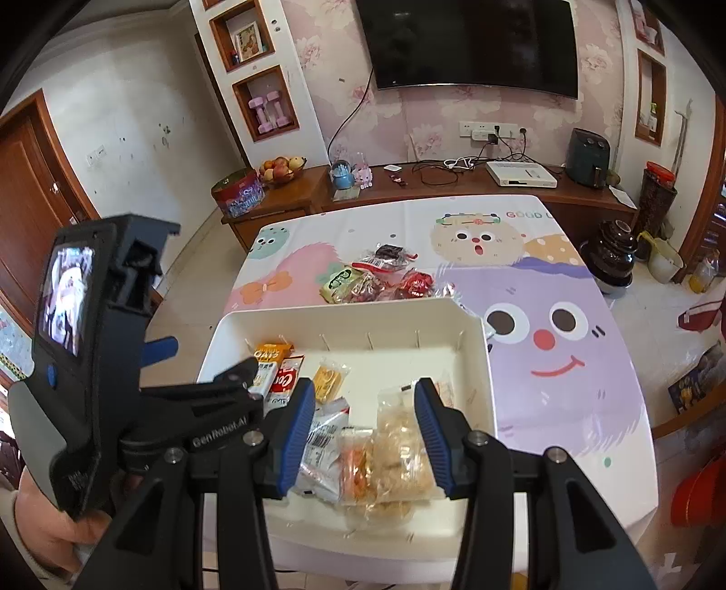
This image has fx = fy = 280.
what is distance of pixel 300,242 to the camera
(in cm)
54.7 centimetres or so.
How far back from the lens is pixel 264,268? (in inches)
20.5 inches from the camera.
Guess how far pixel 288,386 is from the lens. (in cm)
Approximately 32.9 centimetres.
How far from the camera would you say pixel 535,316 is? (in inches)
About 13.0 inches from the camera.
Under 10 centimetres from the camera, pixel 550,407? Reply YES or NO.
NO
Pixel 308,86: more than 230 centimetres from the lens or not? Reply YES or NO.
NO
